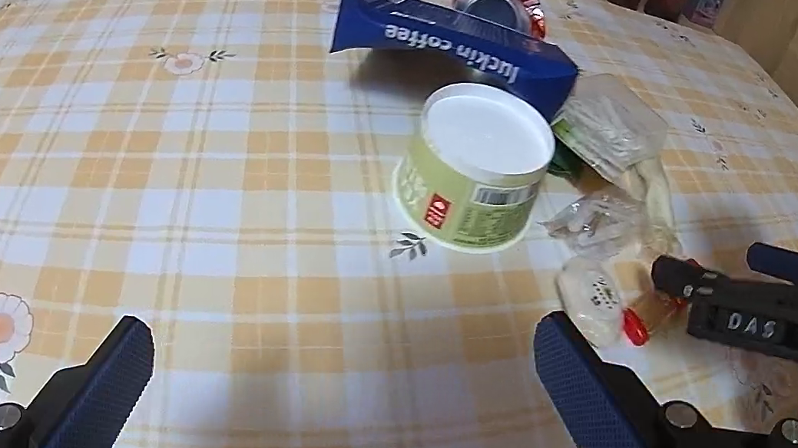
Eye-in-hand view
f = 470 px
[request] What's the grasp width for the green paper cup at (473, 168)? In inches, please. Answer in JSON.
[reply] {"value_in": 2.7}
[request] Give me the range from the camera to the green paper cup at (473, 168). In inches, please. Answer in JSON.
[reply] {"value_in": 8.5}
